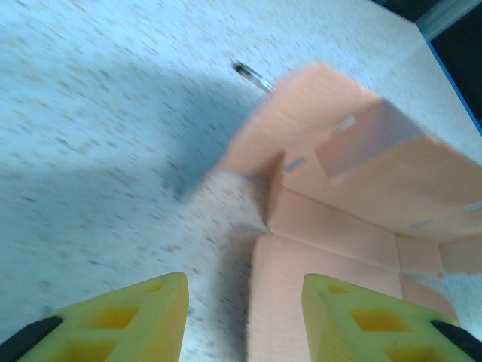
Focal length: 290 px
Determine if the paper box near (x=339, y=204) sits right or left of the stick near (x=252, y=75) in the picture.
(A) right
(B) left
A
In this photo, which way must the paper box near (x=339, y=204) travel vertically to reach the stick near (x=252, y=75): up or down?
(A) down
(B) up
B
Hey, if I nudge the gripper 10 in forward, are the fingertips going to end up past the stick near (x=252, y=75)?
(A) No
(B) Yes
B
